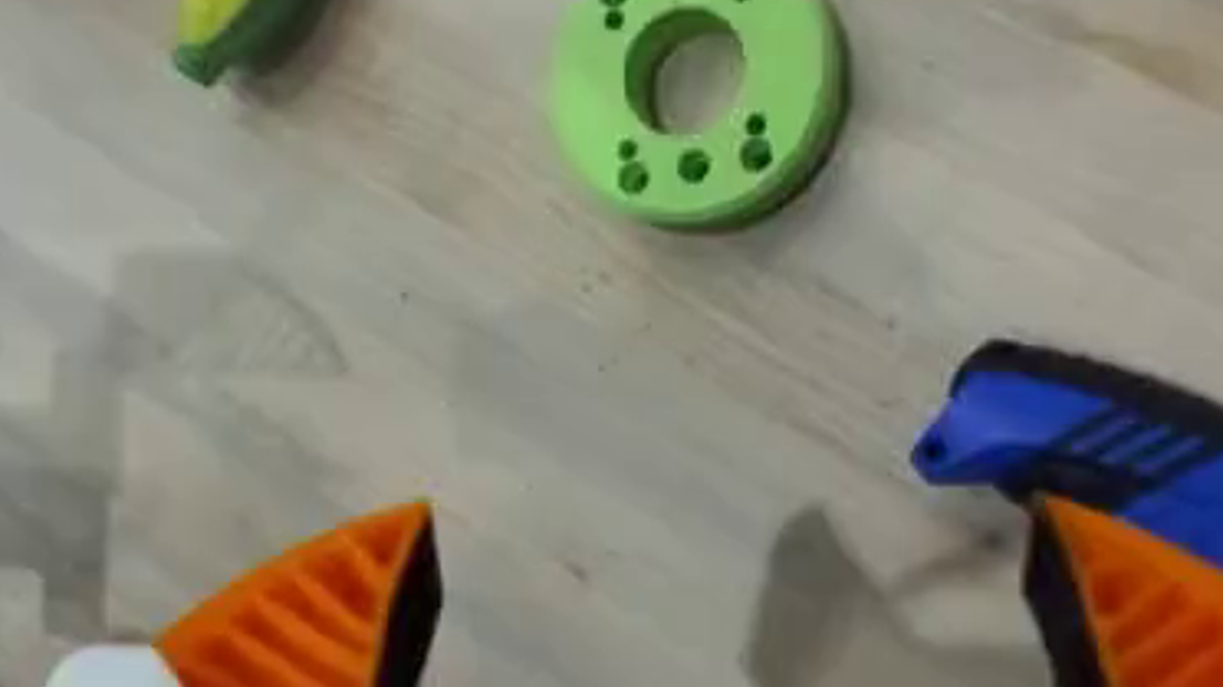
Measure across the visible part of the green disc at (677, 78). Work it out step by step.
Actual size ≈ 8.9 cm
Endpoints: (553, 78), (843, 78)
Apparent size = 843 - 553 = 290 px
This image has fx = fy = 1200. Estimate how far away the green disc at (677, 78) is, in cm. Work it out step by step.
Distance from the camera = focal length * actual size / apparent size = 1200 * 8.9 / 290 = 36.8 cm
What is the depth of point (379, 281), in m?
0.409
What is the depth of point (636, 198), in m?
0.358
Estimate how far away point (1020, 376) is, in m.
0.311
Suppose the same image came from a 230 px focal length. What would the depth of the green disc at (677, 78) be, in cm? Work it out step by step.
Distance from the camera = focal length * actual size / apparent size = 230 * 8.9 / 290 = 7.1 cm
